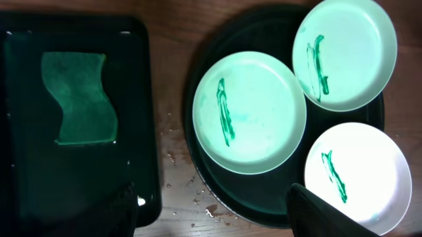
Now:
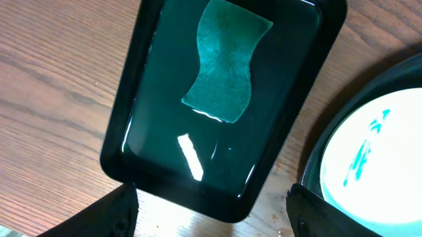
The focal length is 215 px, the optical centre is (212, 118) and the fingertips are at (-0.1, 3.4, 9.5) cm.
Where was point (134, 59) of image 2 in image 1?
out of view
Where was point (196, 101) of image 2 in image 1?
[69, 137]
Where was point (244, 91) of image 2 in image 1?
[108, 112]
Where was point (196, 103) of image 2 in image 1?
[71, 139]
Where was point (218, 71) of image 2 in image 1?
[76, 105]
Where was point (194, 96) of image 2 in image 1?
[66, 134]
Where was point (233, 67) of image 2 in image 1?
[88, 98]
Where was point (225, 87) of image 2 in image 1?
[89, 115]
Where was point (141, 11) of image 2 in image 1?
out of view
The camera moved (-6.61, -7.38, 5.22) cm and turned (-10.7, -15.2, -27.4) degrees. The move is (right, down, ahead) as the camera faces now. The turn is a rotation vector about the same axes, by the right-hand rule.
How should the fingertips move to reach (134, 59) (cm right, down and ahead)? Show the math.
Match in image 1: out of view, so can't triangulate
Depth by eye ≈ 23.1 cm
Right of the camera = (x − centre x) × depth ÷ focal length = (134 − 212) × 23.1 ÷ 215 = -8.4 cm
Down from the camera = (y − centre y) × depth ÷ focal length = (59 − 118) × 23.1 ÷ 215 = -6.3 cm
Offset = (right, down, depth) − fingertips = (-8.4, -6.3, 23.1) − (-0.1, 3.4, 9.5) = (-8.3, -9.7, 13.6) cm
Is that point where the fingertips would close? no
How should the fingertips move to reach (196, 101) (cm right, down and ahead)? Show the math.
Match in image 1: (69, 137)
Lens distortion: small
With the camera's turn undone = (69, 137) rotated by (10.7, 15.2, 27.4) degrees = (151, 49)
Parallax in y = 49 − 101 = -52 px
Pixels from centre = 49 − 118 = -69 px
Depth = (focal length × move down − pixels from centre × move ahead) ÷ parallax = (215 × (-7.38) − (-69) × 5.22) ÷ (-52) = (-1586.7 − (-360.18)) ÷ (-52) = -1226.52 ÷ (-52) = 23.6 cm
Right of the camera = (x − centre x) × depth ÷ focal length = (196 − 212) × 23.6 ÷ 215 = -1.8 cm
Down from the camera = (y − centre y) × depth ÷ focal length = (101 − 118) × 23.6 ÷ 215 = -1.9 cm
Offset = (right, down, depth) − fingertips = (-1.8, -1.9, 23.6) − (-0.1, 3.4, 9.5) = (-1.7, -5.3, 14.1) cm
Is that point where the fingertips would close? no
